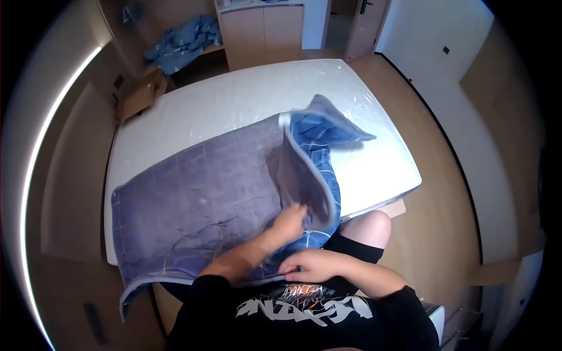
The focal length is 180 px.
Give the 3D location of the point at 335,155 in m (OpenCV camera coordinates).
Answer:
(0.294, -0.156, 0.853)

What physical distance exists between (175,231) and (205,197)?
0.216m

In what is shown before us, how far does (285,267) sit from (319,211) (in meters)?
0.152

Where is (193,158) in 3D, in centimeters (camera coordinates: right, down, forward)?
(-40.1, -14.1, 81.2)

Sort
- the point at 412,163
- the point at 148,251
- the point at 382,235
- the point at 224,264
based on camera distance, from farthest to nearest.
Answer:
the point at 412,163 > the point at 148,251 > the point at 382,235 > the point at 224,264

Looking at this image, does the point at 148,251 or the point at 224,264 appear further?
the point at 148,251

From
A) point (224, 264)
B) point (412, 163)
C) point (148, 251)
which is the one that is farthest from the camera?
point (412, 163)

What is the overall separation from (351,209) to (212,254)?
71.4cm

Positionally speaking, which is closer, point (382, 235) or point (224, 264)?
point (224, 264)

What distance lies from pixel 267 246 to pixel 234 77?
1072 mm

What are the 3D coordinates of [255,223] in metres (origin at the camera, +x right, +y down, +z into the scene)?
(-0.084, 0.151, 0.725)

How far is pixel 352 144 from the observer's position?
2.773ft

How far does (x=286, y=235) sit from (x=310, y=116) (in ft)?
1.282

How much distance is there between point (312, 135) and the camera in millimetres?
683

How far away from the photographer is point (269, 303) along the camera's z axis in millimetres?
270

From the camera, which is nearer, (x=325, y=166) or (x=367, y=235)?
(x=367, y=235)

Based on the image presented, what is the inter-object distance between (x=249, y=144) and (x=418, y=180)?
0.950 m

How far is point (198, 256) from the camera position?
49.7 centimetres

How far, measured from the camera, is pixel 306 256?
0.348 meters

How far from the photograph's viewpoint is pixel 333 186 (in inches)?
28.07

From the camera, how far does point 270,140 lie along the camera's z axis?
837 millimetres

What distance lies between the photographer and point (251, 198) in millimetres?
752

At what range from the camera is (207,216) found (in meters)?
0.721
